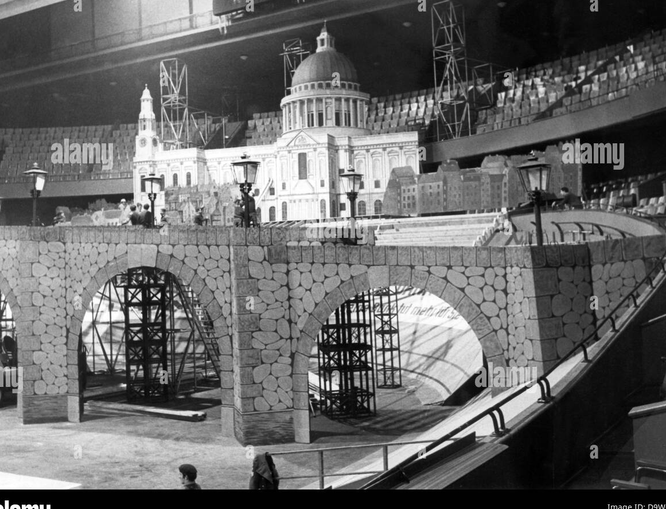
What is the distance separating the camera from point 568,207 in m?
16.6

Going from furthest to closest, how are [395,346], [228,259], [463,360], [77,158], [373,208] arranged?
1. [77,158]
2. [373,208]
3. [395,346]
4. [463,360]
5. [228,259]

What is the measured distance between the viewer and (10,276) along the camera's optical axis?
15.4 m

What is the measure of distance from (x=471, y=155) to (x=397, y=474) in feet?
65.7

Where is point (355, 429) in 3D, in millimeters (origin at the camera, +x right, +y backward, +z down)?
(419, -13338, 3183)

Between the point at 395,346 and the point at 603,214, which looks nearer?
the point at 603,214

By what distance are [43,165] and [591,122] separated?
21453 millimetres

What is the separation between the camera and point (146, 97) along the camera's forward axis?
27684mm

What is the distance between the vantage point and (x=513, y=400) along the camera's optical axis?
882 centimetres

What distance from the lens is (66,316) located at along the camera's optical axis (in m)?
15.0

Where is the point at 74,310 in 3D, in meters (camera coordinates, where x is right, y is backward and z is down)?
(-5.27, -14.97, 1.14)

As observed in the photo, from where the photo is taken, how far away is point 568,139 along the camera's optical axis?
22171mm

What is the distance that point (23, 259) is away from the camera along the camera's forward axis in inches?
592

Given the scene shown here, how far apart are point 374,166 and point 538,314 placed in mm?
17340

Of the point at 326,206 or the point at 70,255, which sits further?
the point at 326,206

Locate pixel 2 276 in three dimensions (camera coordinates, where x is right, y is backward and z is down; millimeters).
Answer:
(-7009, -15543, 468)

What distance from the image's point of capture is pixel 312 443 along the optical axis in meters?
12.4

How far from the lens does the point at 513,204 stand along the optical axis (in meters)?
19.9

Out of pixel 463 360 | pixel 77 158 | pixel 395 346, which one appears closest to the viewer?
pixel 463 360

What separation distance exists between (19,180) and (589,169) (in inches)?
861

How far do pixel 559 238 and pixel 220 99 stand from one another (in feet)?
60.5

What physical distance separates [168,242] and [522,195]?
34.5ft

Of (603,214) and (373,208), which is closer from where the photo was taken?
(603,214)
